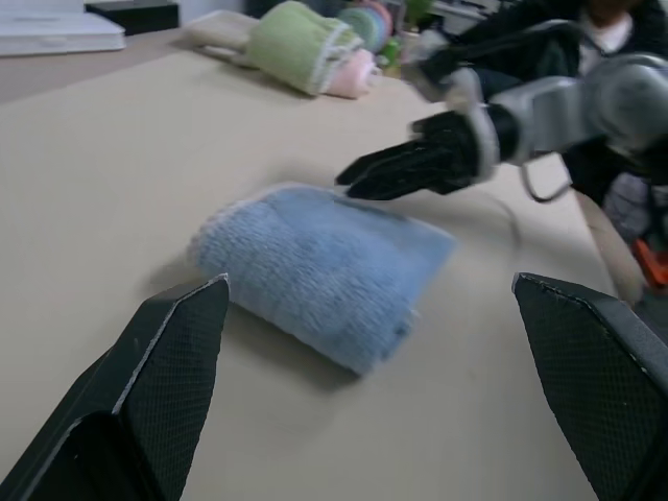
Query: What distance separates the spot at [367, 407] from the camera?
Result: 20.6 cm
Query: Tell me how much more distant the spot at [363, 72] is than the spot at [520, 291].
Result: 50.6 cm
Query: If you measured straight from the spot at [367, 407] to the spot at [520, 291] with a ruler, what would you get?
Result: 13.0 cm
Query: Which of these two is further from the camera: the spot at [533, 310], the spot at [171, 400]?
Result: The spot at [533, 310]
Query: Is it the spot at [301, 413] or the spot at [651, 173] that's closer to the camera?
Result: The spot at [301, 413]
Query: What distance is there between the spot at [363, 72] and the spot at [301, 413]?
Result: 53.8 cm
